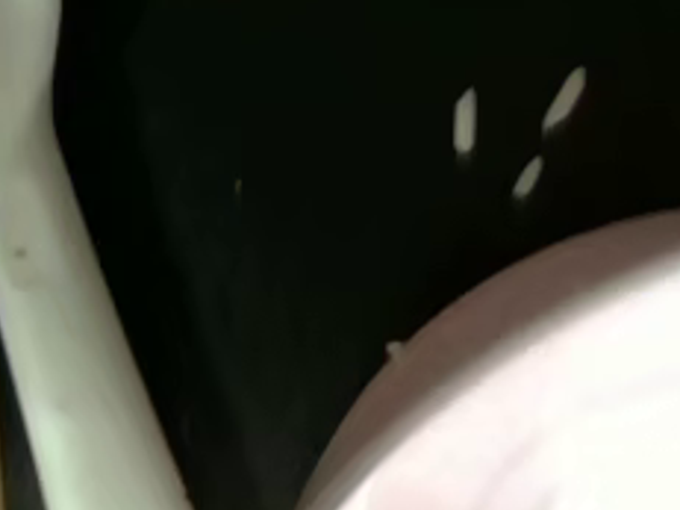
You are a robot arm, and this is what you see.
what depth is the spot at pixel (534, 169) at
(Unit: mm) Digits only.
115
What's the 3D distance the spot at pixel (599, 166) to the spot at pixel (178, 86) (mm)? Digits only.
50
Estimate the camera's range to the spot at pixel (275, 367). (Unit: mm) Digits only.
121
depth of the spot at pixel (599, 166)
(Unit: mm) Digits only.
116
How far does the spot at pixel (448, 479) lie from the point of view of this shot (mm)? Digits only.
118
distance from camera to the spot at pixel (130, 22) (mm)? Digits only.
107
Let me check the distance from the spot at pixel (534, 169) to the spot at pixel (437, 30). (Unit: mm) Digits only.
20
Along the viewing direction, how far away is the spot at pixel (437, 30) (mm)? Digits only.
110
